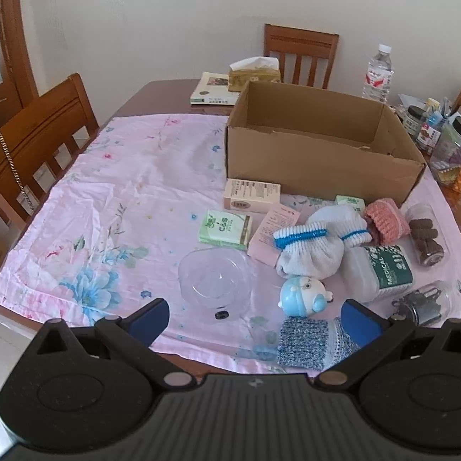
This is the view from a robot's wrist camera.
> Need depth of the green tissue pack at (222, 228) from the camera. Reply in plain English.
In camera coordinates, the green tissue pack at (222, 228) has a depth of 33.1 centimeters.
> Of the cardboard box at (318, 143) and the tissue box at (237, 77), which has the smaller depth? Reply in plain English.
Between the cardboard box at (318, 143) and the tissue box at (237, 77), the lens is nearest to the cardboard box.
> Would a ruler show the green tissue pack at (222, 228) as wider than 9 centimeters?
Nope
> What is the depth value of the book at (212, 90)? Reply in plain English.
Seen from the camera, the book at (212, 90) lies at a depth of 61.1 centimeters.
